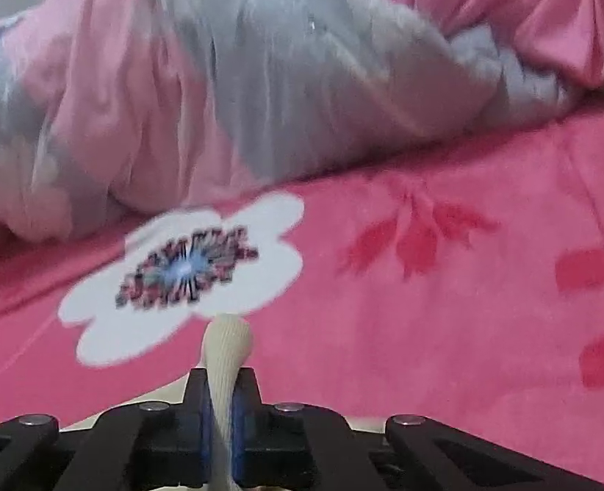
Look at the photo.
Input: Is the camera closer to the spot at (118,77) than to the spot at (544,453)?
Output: no
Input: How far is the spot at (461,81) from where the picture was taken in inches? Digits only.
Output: 18.6
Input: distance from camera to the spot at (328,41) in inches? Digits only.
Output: 18.4
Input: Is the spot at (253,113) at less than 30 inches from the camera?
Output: yes
